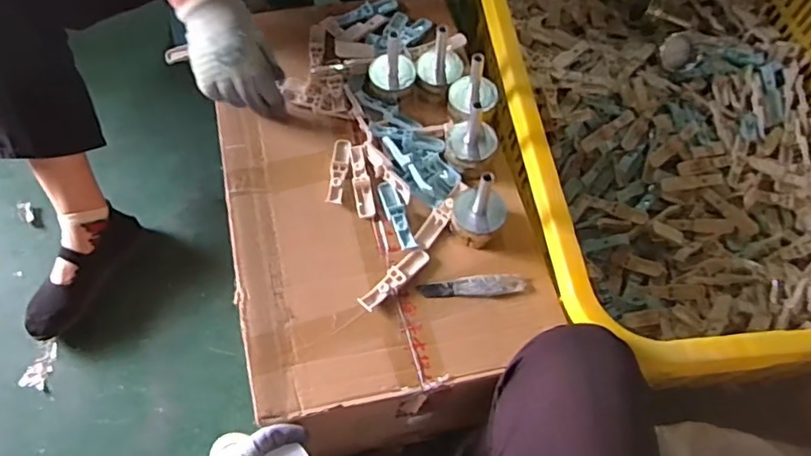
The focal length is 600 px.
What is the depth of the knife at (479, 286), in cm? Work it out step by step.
Opposite edges: (417, 286), (528, 286)
True size across the line of sight: about 12.5 cm
Size in the image = 528 - 417 = 111 px
Depth = focal length * true size / size in the image = 600 * 12.5 / 111 = 67.6 cm
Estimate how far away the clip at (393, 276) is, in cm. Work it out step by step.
Opposite edges: (365, 310), (424, 250)
True size across the line of sight: about 9.4 cm
Size in the image = sqrt((424 - 365)^2 + (310 - 250)^2) = 84 px
Depth = focal length * true size / size in the image = 600 * 9.4 / 84 = 67.1 cm
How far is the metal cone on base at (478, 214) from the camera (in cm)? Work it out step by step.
Opposite edges: (455, 232), (500, 195)
True size across the line of sight: about 6.5 cm
Size in the image = sqrt((500 - 455)^2 + (232 - 195)^2) = 58 px
Depth = focal length * true size / size in the image = 600 * 6.5 / 58 = 67.2 cm
